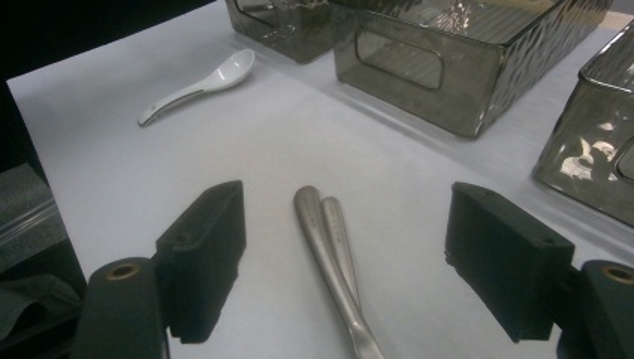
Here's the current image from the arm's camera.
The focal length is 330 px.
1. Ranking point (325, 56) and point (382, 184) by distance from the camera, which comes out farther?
point (325, 56)
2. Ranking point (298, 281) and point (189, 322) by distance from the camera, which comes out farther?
point (298, 281)
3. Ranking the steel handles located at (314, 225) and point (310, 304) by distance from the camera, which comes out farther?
the steel handles located at (314, 225)
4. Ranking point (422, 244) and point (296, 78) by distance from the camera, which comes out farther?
point (296, 78)
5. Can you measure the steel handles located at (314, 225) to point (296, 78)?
18.6 cm
